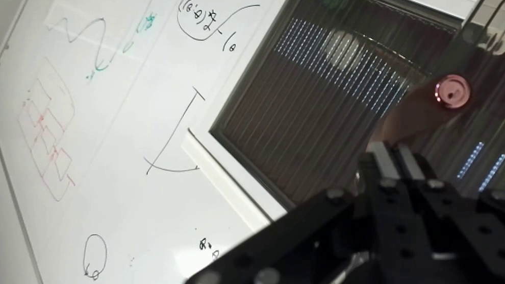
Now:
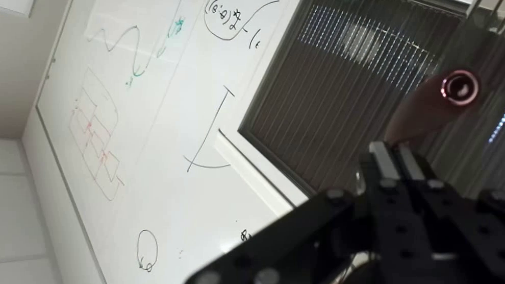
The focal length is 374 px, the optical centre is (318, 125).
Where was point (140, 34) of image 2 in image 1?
[106, 28]
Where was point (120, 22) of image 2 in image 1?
[85, 12]
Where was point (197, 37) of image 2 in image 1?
[168, 34]
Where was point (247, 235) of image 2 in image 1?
[206, 244]
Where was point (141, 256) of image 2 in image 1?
[87, 263]
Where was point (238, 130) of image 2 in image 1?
[210, 131]
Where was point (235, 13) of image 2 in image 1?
[211, 13]
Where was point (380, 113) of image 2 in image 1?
[361, 123]
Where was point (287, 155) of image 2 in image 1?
[261, 161]
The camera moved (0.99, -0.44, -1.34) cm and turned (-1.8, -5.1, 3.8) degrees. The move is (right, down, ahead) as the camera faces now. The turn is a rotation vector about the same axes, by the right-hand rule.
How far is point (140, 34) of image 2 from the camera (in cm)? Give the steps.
Same point in image 1: (106, 28)
Lens distortion: small
Corrected for the turn = (106, 28) rotated by (1.8, 5.1, -3.8) degrees = (141, 33)
Shift in x = 141 - 140 = 1 px, too small to triangulate
Estimated depth ≈ 124.7 cm
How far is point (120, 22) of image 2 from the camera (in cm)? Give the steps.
Same point in image 1: (85, 12)
Lens distortion: small
Corrected for the turn = (85, 12) rotated by (1.8, 5.1, -3.8) degrees = (120, 19)
Shift in y = 19 - 22 = -3 px, too small to triangulate
Estimated depth ≈ 136.9 cm
